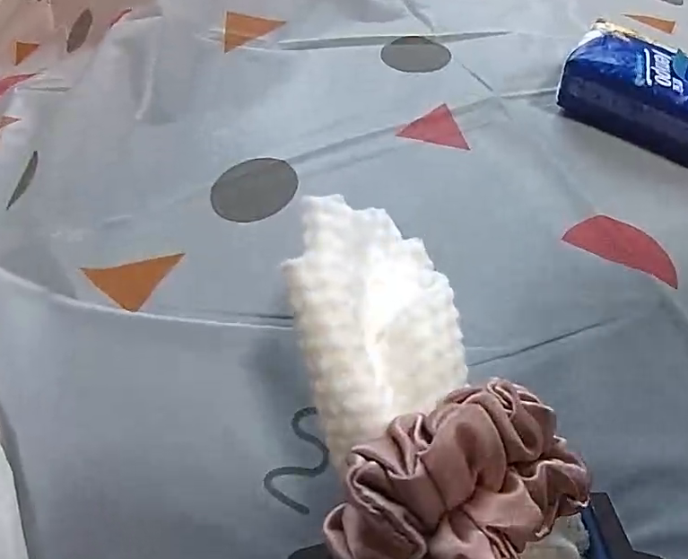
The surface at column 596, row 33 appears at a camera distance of 0.20 metres.
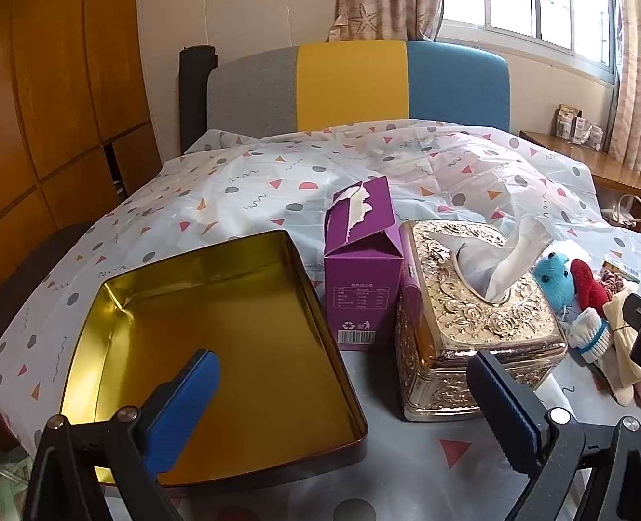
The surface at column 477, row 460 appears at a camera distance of 0.17 metres.
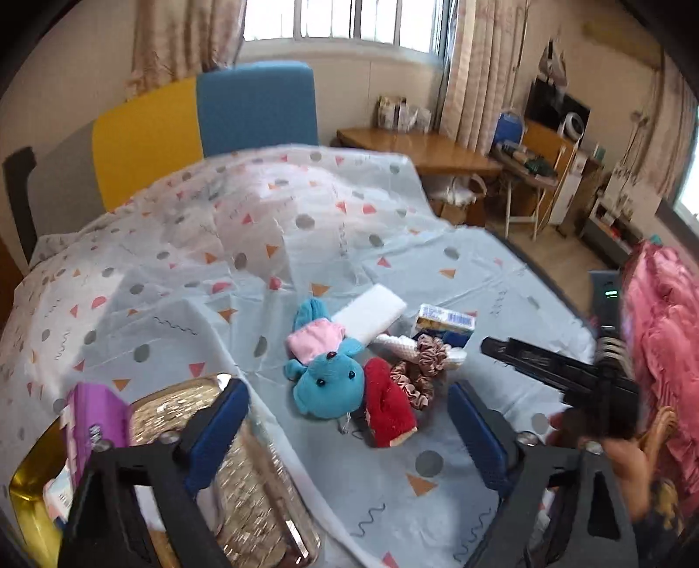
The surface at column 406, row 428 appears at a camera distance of 0.24 metres.
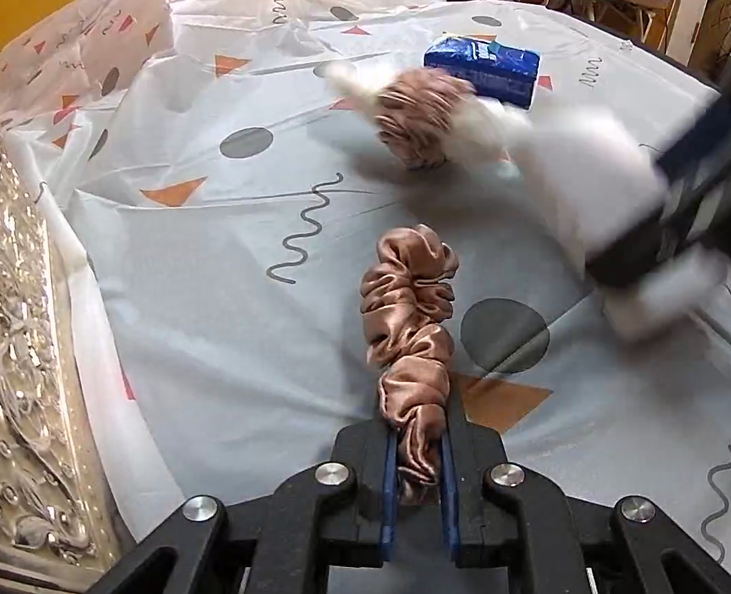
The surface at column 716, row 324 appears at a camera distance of 0.13 metres.
